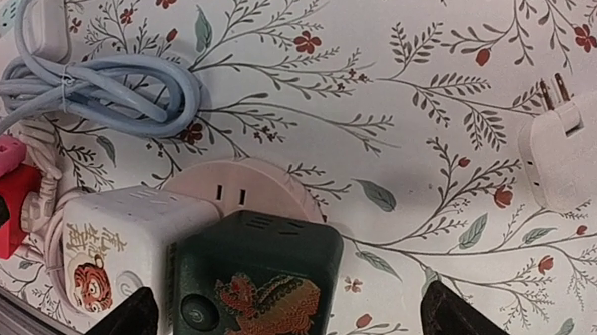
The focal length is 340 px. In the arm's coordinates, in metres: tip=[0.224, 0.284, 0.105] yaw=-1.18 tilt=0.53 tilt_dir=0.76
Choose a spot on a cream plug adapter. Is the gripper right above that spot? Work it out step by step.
Cream plug adapter: pixel (562, 140)
Going straight down, the gripper lands at: (294, 296)
Offset right in the image ≈ 0.135 m
Offset up in the image ≈ 0.047 m
Image right, in the arm's axes = (cos(yaw), sin(yaw)) = (cos(-1.18), sin(-1.18)) = (0.381, -0.925)
Image up, in the arm's axes = (-sin(yaw), cos(yaw)) = (0.925, 0.381)
Move = offset right * image right + offset up * image up = 0.135 * (0.381, -0.925) + 0.047 * (0.925, 0.381) = (0.095, -0.107) m
Target = tip + move = (0.224, 0.284) + (0.095, -0.107) = (0.319, 0.177) m
Distance to move = sqrt(0.095^2 + (-0.107)^2) = 0.143 m
Lined up (within 0.02 m)? 0.143 >= 0.02, so no
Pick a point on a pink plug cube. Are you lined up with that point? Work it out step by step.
Pink plug cube: pixel (6, 155)
Going straight down, the gripper lands at: (294, 296)
Offset right in the image ≈ -0.225 m
Offset up in the image ≈ 0.046 m
Image right, in the arm's axes = (cos(yaw), sin(yaw)) = (cos(-1.18), sin(-1.18)) = (0.381, -0.925)
Image up, in the arm's axes = (-sin(yaw), cos(yaw)) = (0.925, 0.381)
Move = offset right * image right + offset up * image up = -0.225 * (0.381, -0.925) + 0.046 * (0.925, 0.381) = (-0.043, 0.226) m
Target = tip + move = (0.224, 0.284) + (-0.043, 0.226) = (0.181, 0.510) m
Distance to move = sqrt((-0.043)^2 + 0.226^2) = 0.230 m
Lined up (within 0.02 m)? 0.230 >= 0.02, so no
